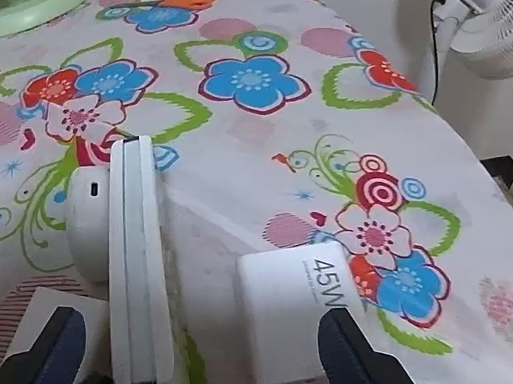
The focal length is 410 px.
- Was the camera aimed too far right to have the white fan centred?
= no
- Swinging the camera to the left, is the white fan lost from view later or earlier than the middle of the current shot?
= earlier
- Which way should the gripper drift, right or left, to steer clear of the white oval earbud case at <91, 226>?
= right
